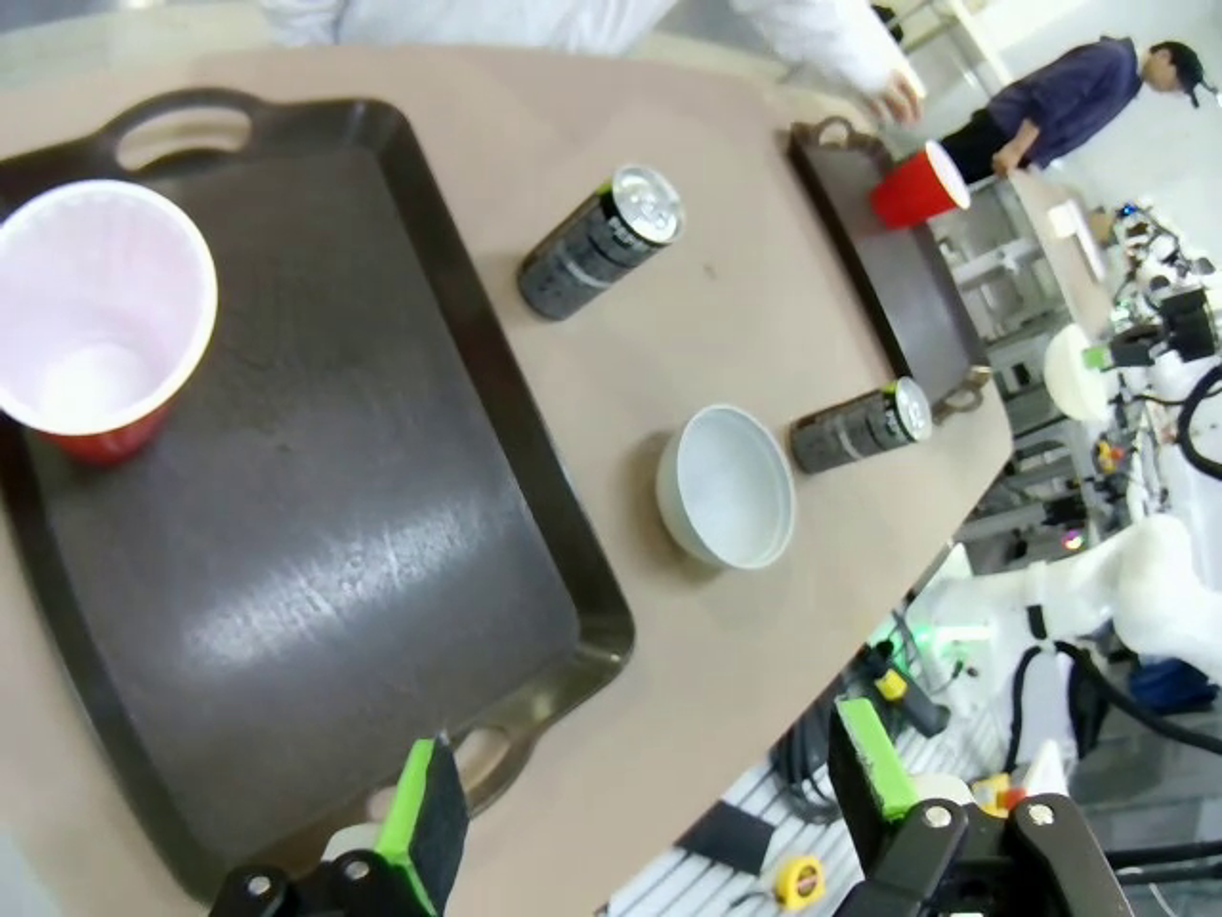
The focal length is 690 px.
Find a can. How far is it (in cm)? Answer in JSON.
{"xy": [631, 218], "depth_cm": 35.8}
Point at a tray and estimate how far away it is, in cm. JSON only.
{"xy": [346, 564], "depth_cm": 32.8}
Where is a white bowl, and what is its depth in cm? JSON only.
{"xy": [728, 497], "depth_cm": 50.3}
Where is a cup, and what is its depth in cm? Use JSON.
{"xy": [927, 186], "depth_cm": 77.2}
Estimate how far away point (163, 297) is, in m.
0.24
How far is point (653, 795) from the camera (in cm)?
40.6
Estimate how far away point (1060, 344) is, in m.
0.67
